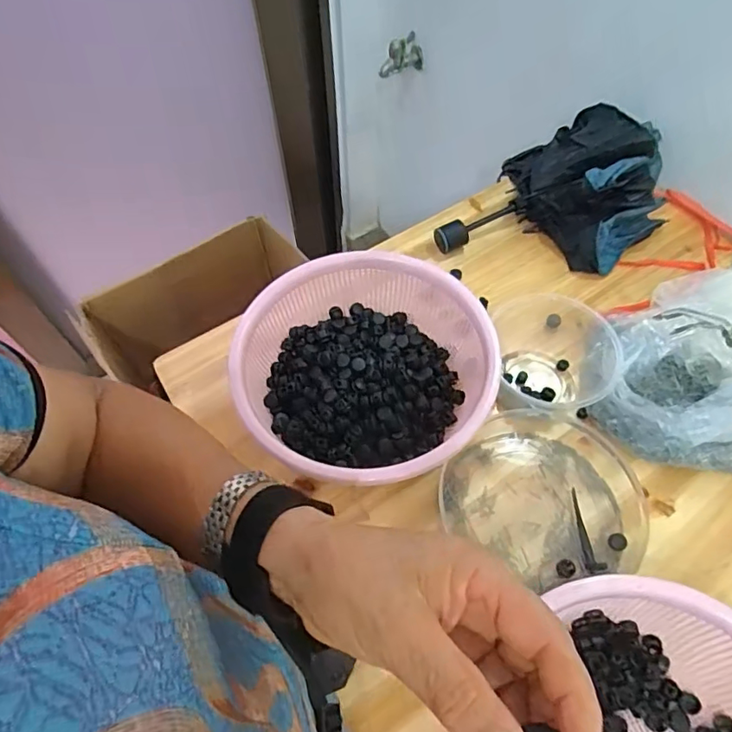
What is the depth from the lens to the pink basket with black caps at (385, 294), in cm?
62.7
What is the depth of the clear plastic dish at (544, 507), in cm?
57.1
